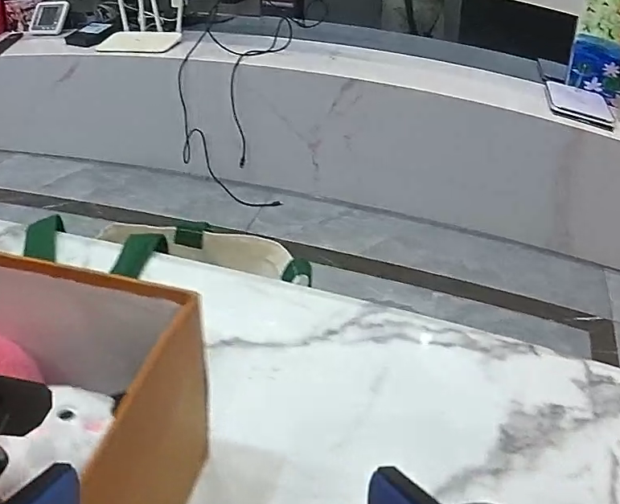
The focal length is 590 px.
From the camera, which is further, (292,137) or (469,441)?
(292,137)

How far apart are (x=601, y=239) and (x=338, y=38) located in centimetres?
81.1

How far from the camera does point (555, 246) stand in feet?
4.278

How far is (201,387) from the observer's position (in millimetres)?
295

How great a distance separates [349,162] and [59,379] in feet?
3.564

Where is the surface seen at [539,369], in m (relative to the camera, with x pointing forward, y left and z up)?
(0.414, -0.170, -0.080)

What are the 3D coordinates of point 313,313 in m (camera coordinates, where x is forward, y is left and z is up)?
(0.448, -0.003, -0.045)

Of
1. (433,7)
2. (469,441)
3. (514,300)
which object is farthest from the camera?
(433,7)

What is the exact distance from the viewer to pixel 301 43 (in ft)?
4.731

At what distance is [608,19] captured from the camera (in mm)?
1208

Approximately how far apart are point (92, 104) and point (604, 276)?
1299 millimetres

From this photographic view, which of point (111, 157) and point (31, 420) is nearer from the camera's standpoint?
point (31, 420)

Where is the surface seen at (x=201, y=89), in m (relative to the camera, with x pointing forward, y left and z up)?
(1.348, 0.241, 0.379)

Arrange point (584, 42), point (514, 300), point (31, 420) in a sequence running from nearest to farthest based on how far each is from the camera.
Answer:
1. point (31, 420)
2. point (514, 300)
3. point (584, 42)

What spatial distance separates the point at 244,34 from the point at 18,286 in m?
1.292

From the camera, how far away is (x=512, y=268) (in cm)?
125.7

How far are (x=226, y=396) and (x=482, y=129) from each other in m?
1.010

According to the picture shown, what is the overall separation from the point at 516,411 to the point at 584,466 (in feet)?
0.201

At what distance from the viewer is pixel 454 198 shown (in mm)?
1324

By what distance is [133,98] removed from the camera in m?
1.402

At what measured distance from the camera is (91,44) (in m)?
1.426

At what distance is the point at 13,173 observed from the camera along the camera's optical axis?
59.05 inches
